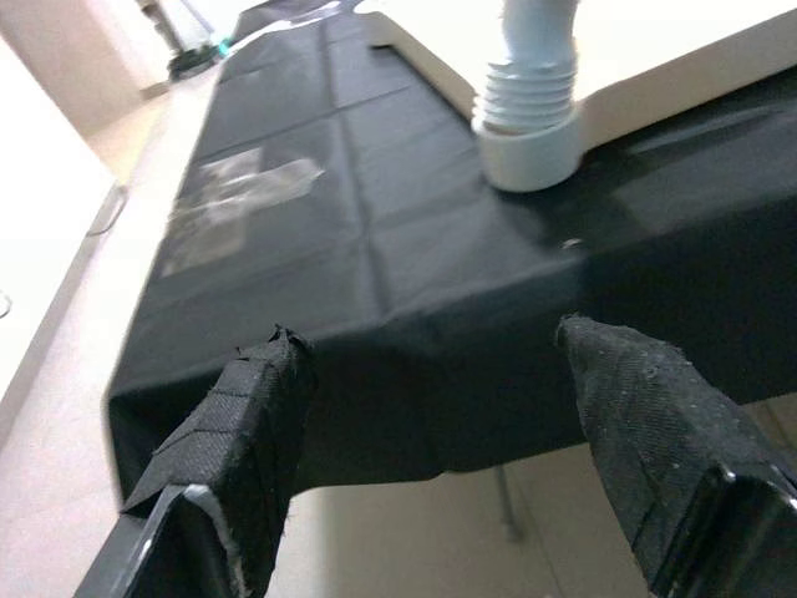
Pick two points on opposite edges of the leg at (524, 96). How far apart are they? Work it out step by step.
Actual size ≈ 5.0 cm
Endpoints: (476, 97), (573, 95)
Size in the image = √((573 - 476)² + (97 - 95)²) = 97 px
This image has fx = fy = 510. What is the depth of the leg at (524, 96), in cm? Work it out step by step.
Distance = focal length · actual size / size in the image = 510 · 5.0 / 97 = 26.3 cm
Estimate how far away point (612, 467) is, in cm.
8.6
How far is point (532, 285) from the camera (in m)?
0.248
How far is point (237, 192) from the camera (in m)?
0.394
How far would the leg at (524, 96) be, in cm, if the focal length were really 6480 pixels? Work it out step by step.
Distance = focal length · actual size / size in the image = 6480 · 5.0 / 97 = 334.0 cm
